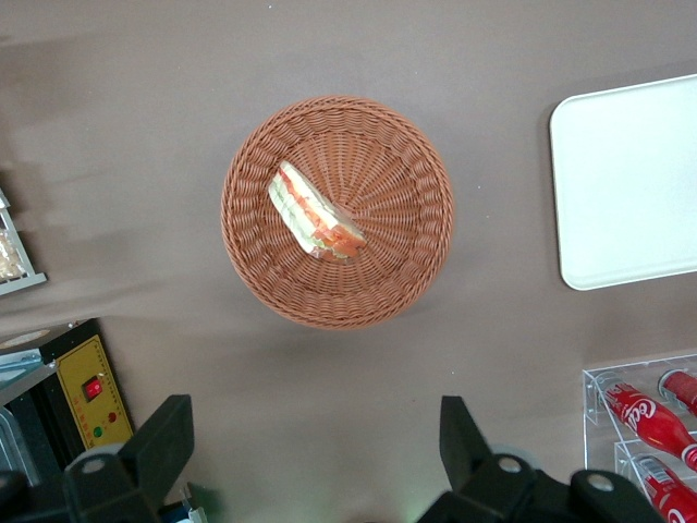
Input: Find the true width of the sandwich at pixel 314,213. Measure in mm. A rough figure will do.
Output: approximately 55 mm
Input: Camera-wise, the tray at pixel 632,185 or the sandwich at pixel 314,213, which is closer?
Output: the sandwich
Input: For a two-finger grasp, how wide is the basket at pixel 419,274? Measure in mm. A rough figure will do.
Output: approximately 291 mm
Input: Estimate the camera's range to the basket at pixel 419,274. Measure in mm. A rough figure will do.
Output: approximately 557 mm
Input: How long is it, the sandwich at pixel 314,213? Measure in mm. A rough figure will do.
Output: approximately 137 mm
